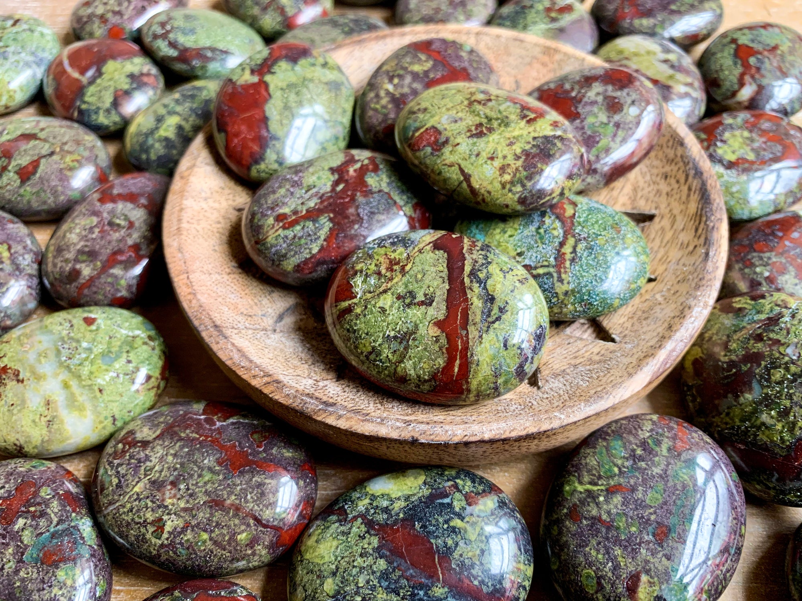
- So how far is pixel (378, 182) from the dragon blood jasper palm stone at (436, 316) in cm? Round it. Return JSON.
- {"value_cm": 6}
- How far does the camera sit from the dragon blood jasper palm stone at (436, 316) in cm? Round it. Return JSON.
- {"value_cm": 23}
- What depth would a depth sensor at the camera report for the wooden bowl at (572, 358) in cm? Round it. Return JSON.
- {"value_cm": 26}
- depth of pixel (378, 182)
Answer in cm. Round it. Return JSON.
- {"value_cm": 27}
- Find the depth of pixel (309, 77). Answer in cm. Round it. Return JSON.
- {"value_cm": 29}
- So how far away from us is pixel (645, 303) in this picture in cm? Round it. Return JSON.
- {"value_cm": 27}
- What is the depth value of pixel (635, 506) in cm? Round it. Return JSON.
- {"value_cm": 24}
